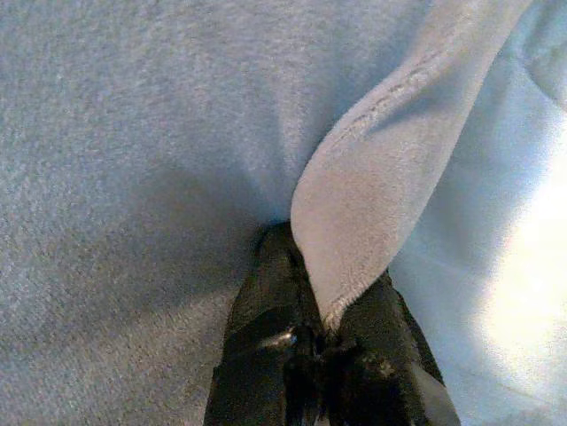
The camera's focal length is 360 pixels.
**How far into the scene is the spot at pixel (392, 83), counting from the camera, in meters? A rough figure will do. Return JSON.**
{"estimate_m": 0.07}

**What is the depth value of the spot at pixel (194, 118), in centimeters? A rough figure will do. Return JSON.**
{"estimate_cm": 6}

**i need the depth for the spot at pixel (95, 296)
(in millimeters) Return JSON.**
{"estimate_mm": 68}

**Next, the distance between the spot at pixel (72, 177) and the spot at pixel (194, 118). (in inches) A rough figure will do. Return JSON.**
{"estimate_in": 1}

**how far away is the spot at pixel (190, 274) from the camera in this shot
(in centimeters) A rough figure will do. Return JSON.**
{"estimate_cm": 8}

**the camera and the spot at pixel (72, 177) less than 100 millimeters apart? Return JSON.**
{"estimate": true}

